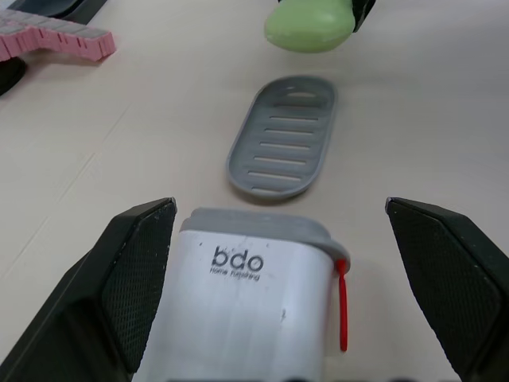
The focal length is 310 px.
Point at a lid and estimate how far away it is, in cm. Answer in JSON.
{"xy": [260, 224], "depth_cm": 12.5}
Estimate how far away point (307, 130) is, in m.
0.189
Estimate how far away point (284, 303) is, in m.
0.106
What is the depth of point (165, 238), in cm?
9.6
